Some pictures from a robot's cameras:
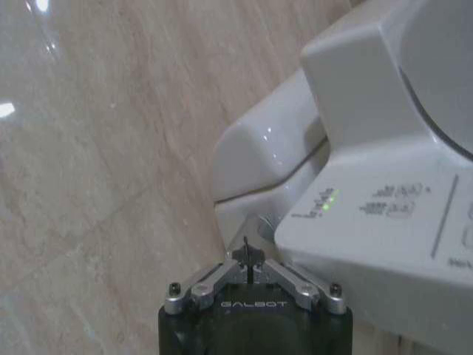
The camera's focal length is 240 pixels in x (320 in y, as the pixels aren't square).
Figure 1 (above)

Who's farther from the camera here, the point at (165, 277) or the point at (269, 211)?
point at (165, 277)
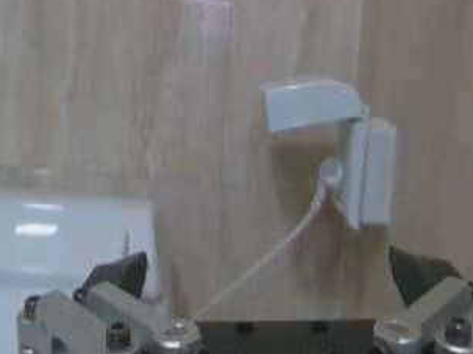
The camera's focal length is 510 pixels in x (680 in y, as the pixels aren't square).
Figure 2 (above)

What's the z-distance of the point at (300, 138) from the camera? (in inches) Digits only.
28.3
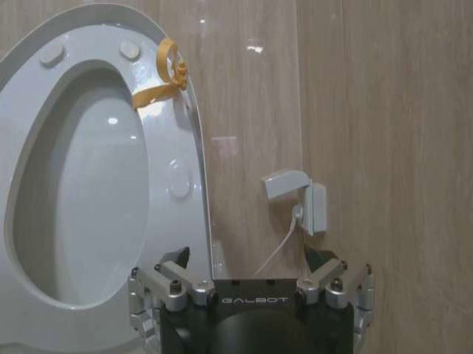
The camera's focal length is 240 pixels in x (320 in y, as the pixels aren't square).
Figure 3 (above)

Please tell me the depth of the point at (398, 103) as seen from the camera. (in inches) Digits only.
14.8
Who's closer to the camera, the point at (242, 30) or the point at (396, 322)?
point at (396, 322)
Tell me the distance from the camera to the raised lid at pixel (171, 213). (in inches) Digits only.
13.9
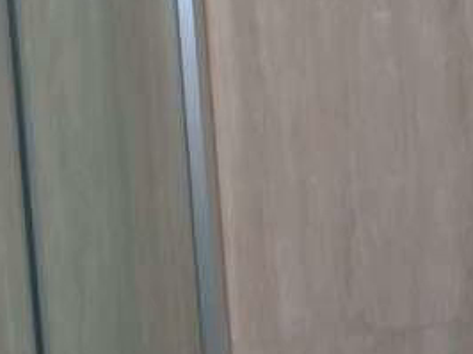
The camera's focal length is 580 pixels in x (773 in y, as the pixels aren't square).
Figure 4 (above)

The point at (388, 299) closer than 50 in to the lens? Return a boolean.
True
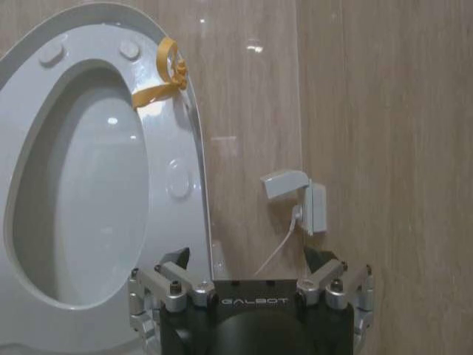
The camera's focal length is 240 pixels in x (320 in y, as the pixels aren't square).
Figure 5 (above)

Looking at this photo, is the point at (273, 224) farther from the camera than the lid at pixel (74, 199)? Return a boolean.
True
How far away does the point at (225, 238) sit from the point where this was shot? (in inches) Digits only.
28.5
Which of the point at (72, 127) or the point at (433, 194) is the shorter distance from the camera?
point at (433, 194)
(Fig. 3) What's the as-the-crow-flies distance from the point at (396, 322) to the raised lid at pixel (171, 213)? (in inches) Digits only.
16.1
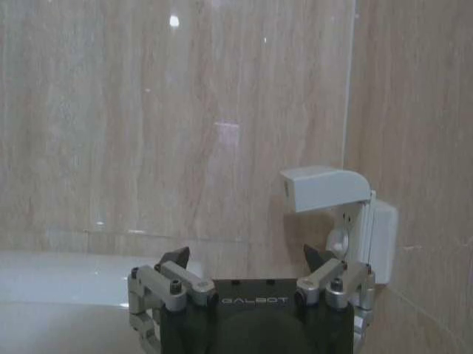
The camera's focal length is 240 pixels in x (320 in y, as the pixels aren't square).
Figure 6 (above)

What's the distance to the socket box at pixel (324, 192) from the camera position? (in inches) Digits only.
11.3
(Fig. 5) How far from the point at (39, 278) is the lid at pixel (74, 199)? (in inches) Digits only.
3.9
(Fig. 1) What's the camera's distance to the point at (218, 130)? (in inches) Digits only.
21.0
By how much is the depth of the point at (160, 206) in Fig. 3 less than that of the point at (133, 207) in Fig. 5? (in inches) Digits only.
2.1
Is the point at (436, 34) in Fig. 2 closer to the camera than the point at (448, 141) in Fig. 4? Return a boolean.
True
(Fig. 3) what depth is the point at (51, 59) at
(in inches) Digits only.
15.4
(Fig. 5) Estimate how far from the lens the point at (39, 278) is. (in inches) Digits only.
14.2
